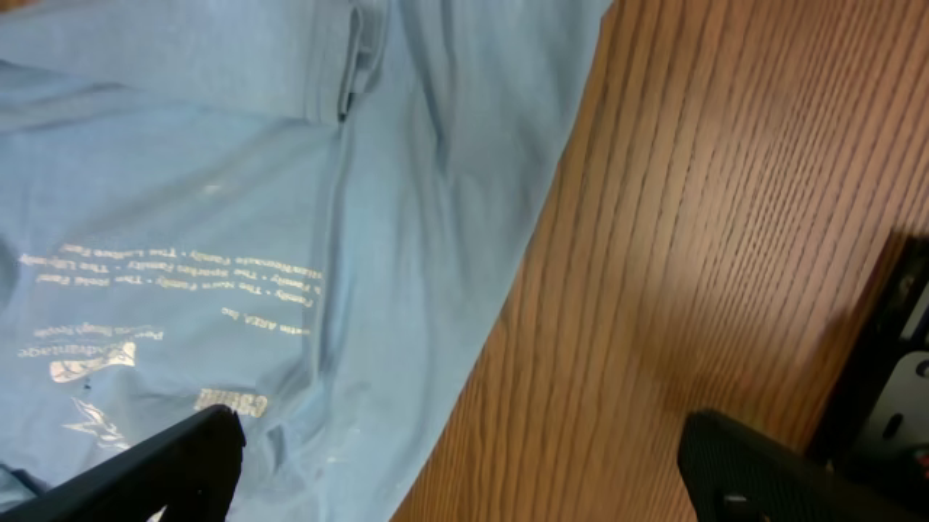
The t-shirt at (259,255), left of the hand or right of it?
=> The t-shirt at (259,255)? left.
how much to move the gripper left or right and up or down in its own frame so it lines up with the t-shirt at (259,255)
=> Go 10.9 centimeters to the left and 3.2 centimeters down.
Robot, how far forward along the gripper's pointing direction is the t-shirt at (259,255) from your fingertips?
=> Approx. 15.8 centimeters.
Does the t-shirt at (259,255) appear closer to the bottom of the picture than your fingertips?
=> No.
